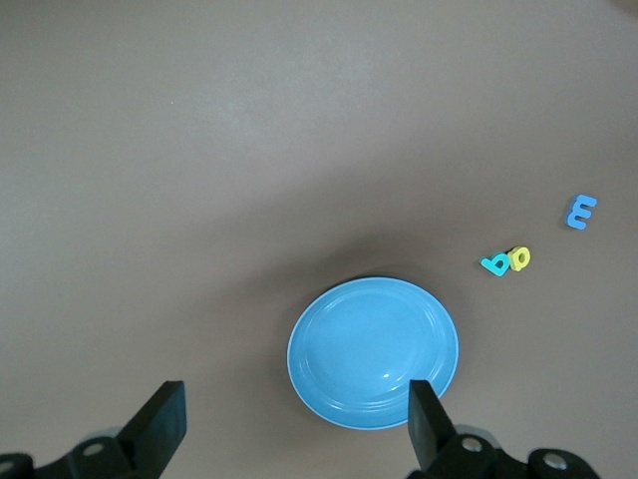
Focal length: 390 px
Would you need to slide right to line up with the blue plate located at <373, 334>? Answer: Yes.
